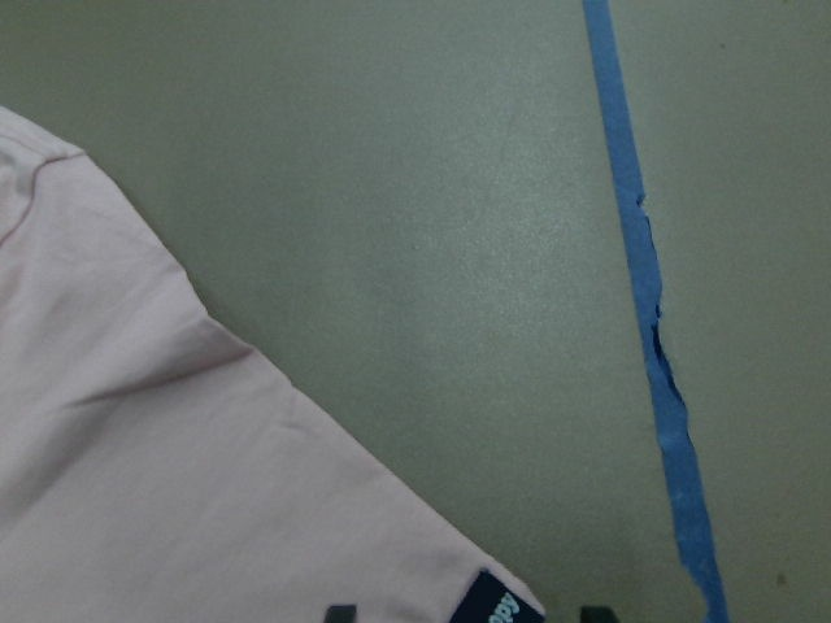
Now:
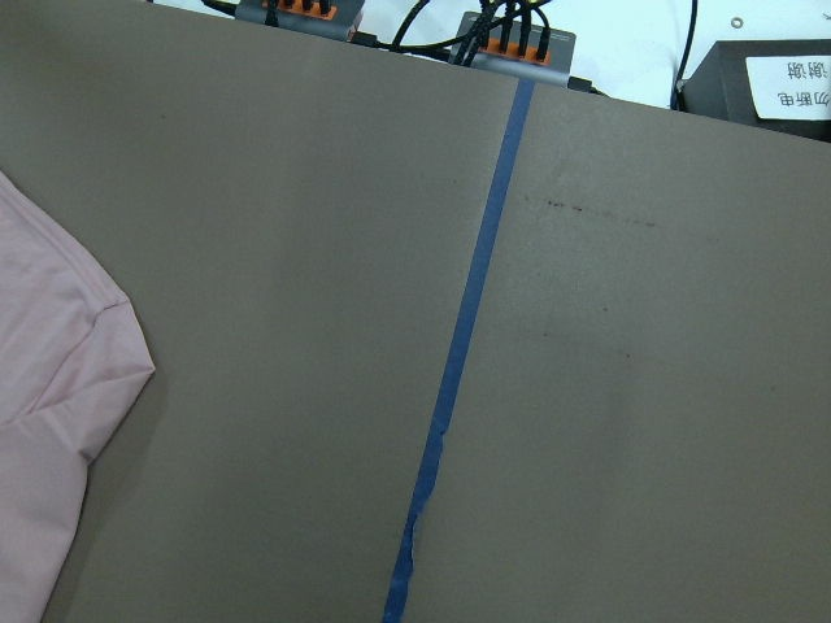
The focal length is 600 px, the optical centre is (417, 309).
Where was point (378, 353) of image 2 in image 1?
[497, 126]
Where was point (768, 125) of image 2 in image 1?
out of view
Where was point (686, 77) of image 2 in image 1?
out of view
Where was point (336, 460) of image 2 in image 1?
[492, 282]
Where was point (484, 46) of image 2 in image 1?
out of view
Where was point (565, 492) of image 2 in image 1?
out of view
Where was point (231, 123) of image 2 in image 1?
out of view
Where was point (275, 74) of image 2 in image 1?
out of view
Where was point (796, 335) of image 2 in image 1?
out of view
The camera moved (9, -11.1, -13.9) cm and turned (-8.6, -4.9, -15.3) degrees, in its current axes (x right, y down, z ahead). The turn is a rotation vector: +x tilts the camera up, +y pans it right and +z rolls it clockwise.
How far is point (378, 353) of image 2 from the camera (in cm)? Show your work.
Match in image 1: (497, 126)
Lens distortion: small
Corrected for the turn = (497, 126) rotated by (8.6, 4.9, 15.3) degrees = (618, 56)
Disparity in y = 56 - 353 = -297 px
Pixels from centre = 56 - 309 = -253 px
Depth = (focal length × move down - pixels from centre × move ahead) / disparity = (600 × (-11.1) - (-253) × (-13.9)) / (-297) = (-6660 - 3516.7) / (-297) = -10176.7 / (-297) = 34.3 cm
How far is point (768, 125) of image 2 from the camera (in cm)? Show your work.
Match in image 1: out of view, so can't triangulate
Depth by eye ≈ 40.7 cm
